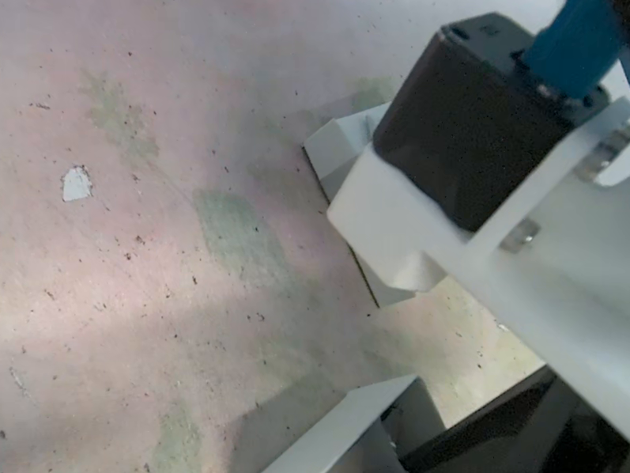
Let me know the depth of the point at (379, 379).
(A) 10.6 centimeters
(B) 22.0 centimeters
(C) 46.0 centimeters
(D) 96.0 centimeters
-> B
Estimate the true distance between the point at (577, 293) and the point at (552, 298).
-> 0.5 centimeters
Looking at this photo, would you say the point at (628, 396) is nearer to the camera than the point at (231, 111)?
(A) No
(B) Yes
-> B
